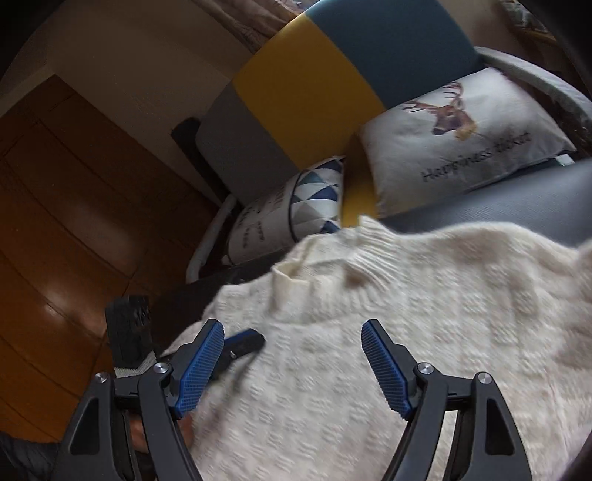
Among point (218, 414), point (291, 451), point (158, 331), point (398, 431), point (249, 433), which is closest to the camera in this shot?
point (398, 431)

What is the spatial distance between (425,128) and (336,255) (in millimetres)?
371

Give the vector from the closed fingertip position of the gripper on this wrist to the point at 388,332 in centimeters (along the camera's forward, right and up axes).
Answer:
(0.9, 6.5, -1.4)

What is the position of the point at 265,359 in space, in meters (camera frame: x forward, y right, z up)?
(0.200, -0.024, -0.097)

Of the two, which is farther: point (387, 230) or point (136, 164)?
point (136, 164)

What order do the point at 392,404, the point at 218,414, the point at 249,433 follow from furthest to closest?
the point at 218,414 > the point at 249,433 > the point at 392,404

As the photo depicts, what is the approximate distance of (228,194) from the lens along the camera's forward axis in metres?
1.068

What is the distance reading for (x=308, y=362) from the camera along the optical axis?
0.551 feet

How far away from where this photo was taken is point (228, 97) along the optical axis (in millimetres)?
662

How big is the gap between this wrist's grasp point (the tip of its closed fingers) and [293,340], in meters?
0.073

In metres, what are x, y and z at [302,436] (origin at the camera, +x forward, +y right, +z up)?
(0.126, 0.008, -0.128)

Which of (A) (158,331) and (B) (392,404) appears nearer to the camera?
(B) (392,404)

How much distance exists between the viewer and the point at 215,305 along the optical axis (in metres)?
0.310

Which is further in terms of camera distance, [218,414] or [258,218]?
[258,218]

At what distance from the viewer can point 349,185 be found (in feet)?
2.096

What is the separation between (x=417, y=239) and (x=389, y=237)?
0.026 m

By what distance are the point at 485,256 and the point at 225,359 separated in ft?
0.739

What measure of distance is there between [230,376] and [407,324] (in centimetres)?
18.6

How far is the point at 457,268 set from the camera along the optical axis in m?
0.120

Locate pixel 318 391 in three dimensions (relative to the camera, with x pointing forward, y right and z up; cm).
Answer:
(14.6, 2.0, -9.8)

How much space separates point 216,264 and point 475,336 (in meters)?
0.880

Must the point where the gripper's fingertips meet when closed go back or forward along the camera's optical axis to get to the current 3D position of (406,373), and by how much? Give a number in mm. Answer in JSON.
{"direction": "back", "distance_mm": 60}

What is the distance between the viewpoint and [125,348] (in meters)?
0.143

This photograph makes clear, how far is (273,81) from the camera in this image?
55.5cm

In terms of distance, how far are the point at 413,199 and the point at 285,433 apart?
44.3 cm

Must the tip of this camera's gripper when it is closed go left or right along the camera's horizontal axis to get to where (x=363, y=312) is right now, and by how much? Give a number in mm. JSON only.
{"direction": "right", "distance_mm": 53}

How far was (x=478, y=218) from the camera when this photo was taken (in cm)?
13.6
